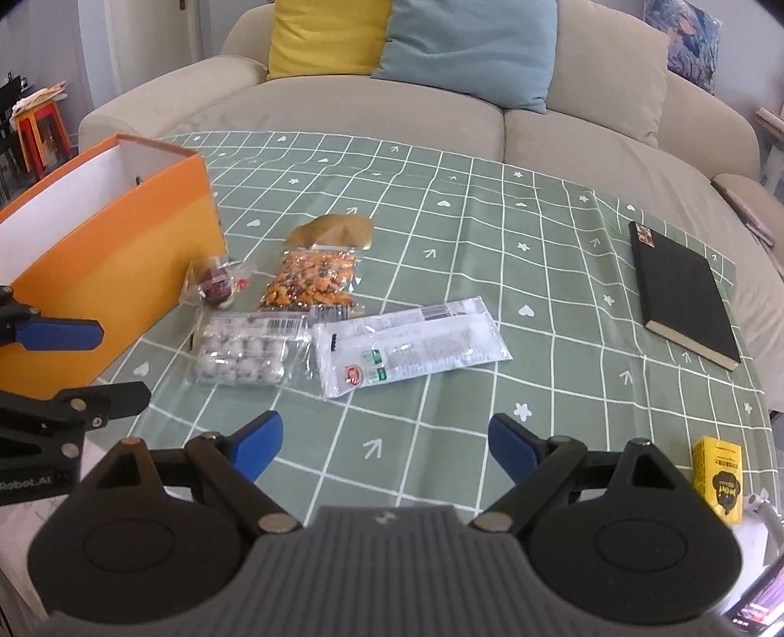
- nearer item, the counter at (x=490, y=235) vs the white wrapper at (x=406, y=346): the white wrapper
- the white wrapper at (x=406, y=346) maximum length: 138 mm
